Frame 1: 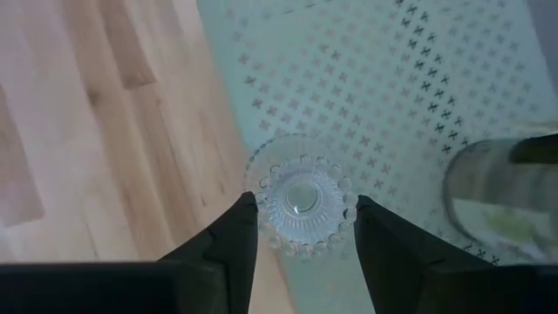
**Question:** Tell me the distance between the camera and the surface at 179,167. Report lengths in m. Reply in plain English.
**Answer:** About 0.345 meters.

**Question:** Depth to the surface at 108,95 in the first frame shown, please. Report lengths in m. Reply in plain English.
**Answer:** 0.342 meters, roughly.

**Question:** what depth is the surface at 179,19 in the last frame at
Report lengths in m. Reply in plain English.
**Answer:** Estimated at 0.349 meters.

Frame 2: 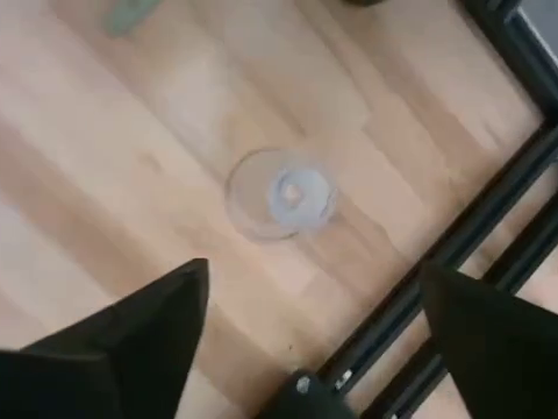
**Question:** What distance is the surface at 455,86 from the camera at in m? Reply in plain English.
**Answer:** Maybe 0.310 meters.

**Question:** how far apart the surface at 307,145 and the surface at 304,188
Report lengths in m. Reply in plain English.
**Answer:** I'd say 0.033 meters.

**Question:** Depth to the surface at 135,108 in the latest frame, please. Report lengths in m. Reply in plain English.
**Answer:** It's 0.263 meters away.

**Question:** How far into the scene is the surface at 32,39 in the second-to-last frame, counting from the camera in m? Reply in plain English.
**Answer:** Somewhere near 0.338 meters.

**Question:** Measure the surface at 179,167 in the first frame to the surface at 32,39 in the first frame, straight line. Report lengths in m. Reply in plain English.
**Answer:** roughly 0.236 meters

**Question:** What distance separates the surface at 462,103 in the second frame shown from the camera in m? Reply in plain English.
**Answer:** About 0.311 meters from the camera.

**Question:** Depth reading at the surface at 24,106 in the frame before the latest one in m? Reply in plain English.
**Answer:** The camera is 0.335 meters from the surface at 24,106 in the frame before the latest one.

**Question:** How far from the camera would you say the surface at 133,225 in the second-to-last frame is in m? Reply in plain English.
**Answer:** I'd say 0.339 meters.

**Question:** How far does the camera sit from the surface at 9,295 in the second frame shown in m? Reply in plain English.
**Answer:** 0.248 meters from the camera.

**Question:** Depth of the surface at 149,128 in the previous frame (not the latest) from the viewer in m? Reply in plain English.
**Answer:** Close to 0.344 meters.

